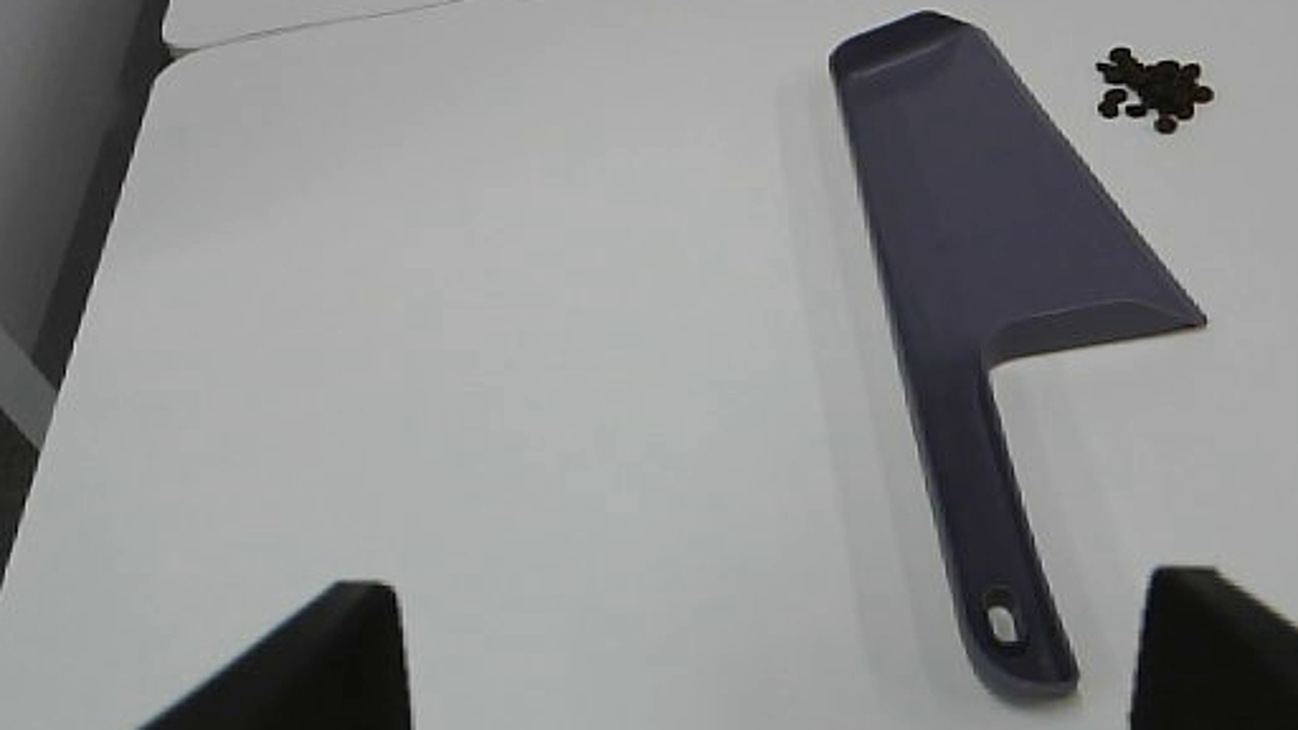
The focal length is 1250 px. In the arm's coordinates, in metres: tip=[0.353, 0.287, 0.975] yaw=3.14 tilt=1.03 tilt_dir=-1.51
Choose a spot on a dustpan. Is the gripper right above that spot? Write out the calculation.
Dustpan: at (984, 264)
Spot straight below the gripper: below the picture
Gap right in the picture ≈ 0.068 m
Gap up in the picture ≈ 0.272 m
Picture right, in the arm's axes = (cos(yaw), sin(yaw)) = (cos(3.14), sin(3.14)) = (-1.000, 0.002)
Picture up, in the arm's axes = (-sin(yaw), cos(yaw)) = (-0.002, -1.000)
Move = gap right × picture right + gap up × picture up = 0.068 × (-1.000, 0.002) + 0.272 × (-0.002, -1.000) = (-0.069, -0.272) m
New position = tip + move = (0.353, 0.287) + (-0.069, -0.272) = (0.284, 0.015) m
Distance to move = √((-0.069)² + (-0.272)²) = 0.281 m
Lined up (within 0.02 m)? 0.281 ≥ 0.02, so no
